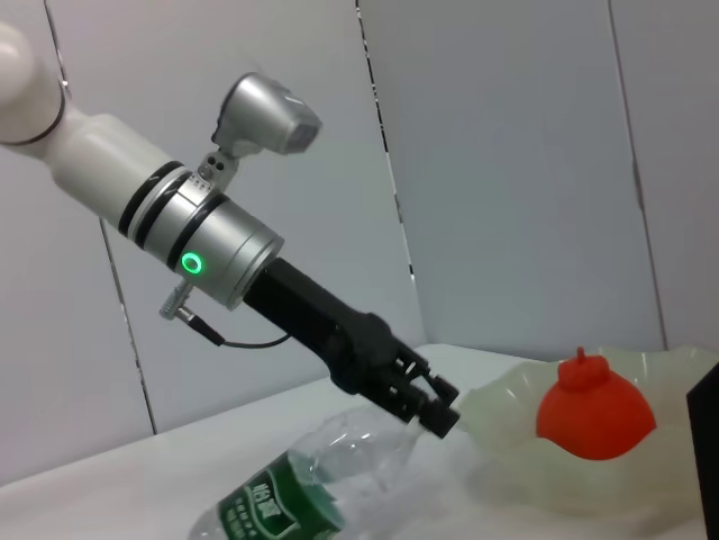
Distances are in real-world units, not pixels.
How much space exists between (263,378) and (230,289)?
50.1cm

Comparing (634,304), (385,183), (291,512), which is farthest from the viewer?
(385,183)

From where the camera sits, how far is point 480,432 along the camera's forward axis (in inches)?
20.02

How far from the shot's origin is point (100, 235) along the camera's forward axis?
813 mm

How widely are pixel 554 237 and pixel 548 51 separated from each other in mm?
195

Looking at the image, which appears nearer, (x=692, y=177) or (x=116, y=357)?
(x=692, y=177)

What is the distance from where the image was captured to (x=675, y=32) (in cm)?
57.4

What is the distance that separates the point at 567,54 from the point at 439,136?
0.23 metres

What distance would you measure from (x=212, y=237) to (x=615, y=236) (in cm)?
42.7

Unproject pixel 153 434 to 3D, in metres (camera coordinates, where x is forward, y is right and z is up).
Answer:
(0.842, -0.263, -0.200)

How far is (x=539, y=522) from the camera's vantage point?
444 mm

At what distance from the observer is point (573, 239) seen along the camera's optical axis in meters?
0.72

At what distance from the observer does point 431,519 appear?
18.84 inches

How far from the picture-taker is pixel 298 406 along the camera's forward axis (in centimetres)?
82.2

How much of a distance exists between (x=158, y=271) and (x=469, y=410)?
475 mm

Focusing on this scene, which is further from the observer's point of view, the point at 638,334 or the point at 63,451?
the point at 63,451

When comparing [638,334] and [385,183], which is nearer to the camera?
[638,334]

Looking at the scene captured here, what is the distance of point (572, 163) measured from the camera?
703mm

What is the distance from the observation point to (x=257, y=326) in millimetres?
900

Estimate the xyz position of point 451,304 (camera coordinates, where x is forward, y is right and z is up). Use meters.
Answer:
(0.944, 0.117, -0.045)

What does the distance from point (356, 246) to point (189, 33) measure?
0.35 m

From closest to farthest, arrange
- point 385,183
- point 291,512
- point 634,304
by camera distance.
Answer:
point 291,512 → point 634,304 → point 385,183

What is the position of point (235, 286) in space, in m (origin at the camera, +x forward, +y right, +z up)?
(0.423, -0.082, -0.009)
